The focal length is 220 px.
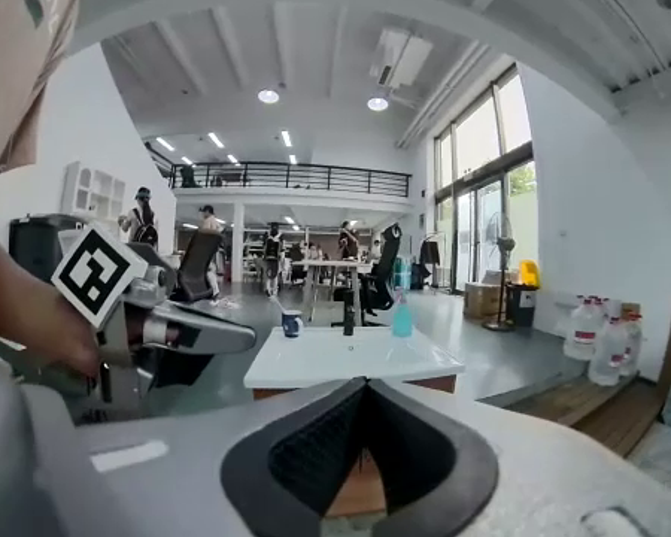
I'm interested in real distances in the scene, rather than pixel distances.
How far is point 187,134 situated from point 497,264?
952.4cm

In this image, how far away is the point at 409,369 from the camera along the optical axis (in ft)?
1.859

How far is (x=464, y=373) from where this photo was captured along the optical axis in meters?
1.332

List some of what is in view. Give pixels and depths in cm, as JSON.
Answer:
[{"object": "bottle", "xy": [400, 315], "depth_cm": 85.1}]

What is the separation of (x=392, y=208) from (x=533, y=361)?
5734 mm

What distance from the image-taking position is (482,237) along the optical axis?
12.375ft

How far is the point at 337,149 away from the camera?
6.563 metres

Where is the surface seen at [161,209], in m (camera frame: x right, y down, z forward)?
(-3.403, -1.131, 3.862)

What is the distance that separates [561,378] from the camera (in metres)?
1.040

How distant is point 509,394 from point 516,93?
14.912 feet

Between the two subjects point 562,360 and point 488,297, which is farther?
point 488,297

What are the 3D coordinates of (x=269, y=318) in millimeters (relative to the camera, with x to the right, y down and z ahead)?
(-848, 627, 2809)

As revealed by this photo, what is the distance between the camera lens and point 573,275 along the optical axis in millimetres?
1712

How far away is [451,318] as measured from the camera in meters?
2.820

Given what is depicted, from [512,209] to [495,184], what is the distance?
0.699 meters

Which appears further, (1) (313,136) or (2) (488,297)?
(1) (313,136)

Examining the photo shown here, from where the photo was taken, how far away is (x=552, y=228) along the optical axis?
2004mm

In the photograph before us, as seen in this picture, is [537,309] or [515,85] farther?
[515,85]
